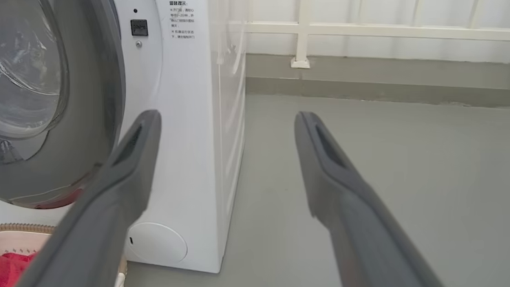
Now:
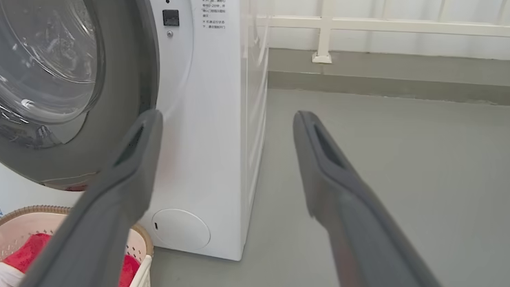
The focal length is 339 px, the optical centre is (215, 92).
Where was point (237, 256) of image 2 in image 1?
[215, 268]
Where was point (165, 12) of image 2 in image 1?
[133, 22]
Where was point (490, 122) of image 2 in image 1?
[464, 123]
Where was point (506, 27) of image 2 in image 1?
[477, 30]
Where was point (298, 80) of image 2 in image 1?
[277, 85]
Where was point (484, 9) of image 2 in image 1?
[455, 13]
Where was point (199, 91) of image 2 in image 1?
[171, 102]
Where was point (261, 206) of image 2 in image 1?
[241, 215]
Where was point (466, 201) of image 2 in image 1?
[443, 203]
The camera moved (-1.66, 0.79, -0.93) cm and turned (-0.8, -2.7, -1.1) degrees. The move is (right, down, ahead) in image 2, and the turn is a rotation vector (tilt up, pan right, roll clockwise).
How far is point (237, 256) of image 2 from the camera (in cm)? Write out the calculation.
In image 1: (215, 268)
Lens distortion: small
Without the rotation = (215, 268) rotated by (0.8, 2.7, 1.1) degrees = (228, 262)
Parallax in x = 228 − 237 = -9 px, too small to triangulate
Depth ≈ 61.5 cm
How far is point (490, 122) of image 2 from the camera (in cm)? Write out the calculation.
In image 1: (464, 123)
Lens distortion: too large to triangulate
Depth ≈ 103.5 cm
